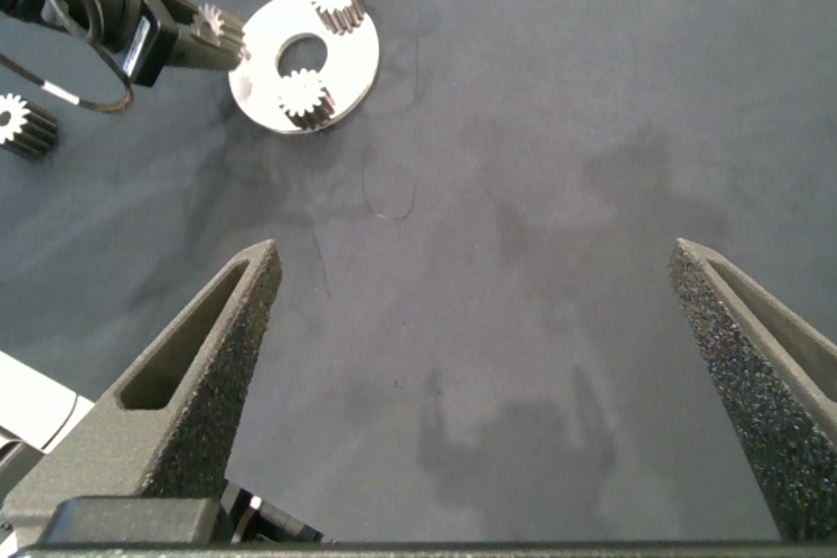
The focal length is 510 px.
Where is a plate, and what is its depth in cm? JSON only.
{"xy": [350, 61], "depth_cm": 42.3}
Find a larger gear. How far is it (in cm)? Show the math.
Location: (10, 122)
Opposite edges: (10, 150), (28, 101)
Apparent size = √((28 - 10)² + (150 - 101)²) = 52 px
True size ≈ 4.7 cm
Distance = focal length · true size / apparent size = 510 · 4.7 / 52 = 46.1 cm
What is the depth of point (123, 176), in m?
0.455
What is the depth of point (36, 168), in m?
0.475
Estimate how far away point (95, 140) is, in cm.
46.9
